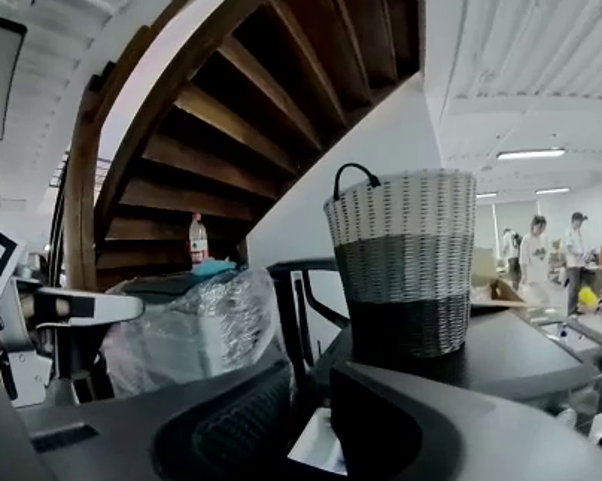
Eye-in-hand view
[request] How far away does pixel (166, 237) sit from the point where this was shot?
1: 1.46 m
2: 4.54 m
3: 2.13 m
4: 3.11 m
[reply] 1
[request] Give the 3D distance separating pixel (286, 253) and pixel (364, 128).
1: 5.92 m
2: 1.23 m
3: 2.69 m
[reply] 2
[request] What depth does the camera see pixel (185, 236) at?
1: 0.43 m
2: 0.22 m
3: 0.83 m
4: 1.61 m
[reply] 4
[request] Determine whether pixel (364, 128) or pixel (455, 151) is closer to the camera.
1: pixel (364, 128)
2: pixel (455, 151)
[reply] 1
